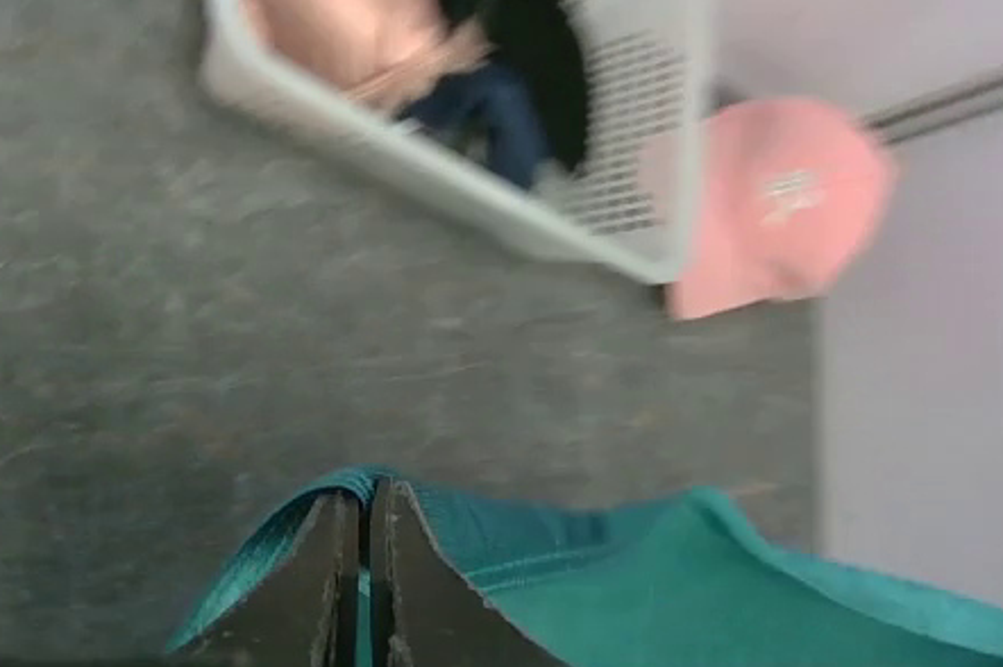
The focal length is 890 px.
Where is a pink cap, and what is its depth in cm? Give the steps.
Location: (797, 184)
Edges: (767, 298), (812, 101)
Size in pixels = sqrt((812 - 767)^2 + (298 - 101)^2) = 202 px
Real size: about 16.4 cm
Depth = focal length * real size / size in pixels = 890 * 16.4 / 202 = 72.3 cm
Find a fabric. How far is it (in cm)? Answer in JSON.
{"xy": [489, 96], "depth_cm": 54.1}
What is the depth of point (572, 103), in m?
0.62
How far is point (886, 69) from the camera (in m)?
0.80
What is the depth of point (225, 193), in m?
0.51
